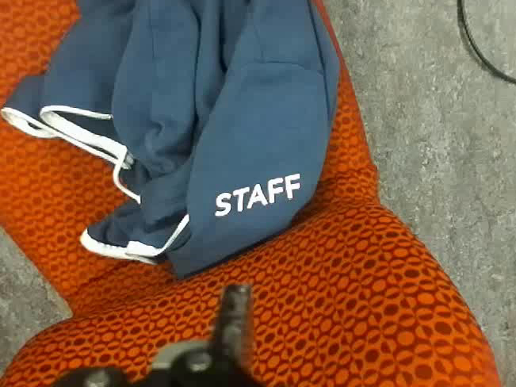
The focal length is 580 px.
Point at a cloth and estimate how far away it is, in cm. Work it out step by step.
Pixel: (187, 84)
Edges: (52, 59), (328, 136)
Size in the image = √((328 - 52)² + (136 - 59)²) = 287 px
Real size ≈ 32.8 cm
Depth = focal length · real size / size in the image = 580 · 32.8 / 287 = 66.3 cm
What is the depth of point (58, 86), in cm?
66.3
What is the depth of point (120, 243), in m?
0.76
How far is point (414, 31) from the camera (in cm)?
116.2
